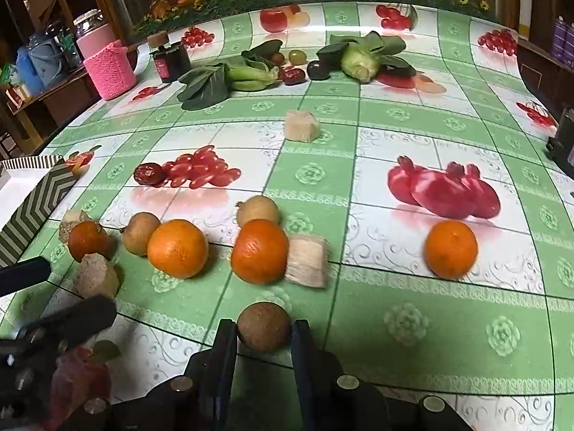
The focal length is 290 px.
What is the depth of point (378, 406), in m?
0.06
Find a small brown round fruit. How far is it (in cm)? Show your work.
Position in the image: (263, 327)
Edge pixels: (262, 352), (265, 301)
Size in pixels = sqrt((265 - 262)**2 + (352 - 301)**2) = 51 px
True size ~ 2.2 cm
Depth = focal length * true size / size in pixels = 290 * 2.2 / 51 = 12.5 cm
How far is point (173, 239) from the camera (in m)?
0.14
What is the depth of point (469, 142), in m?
0.19
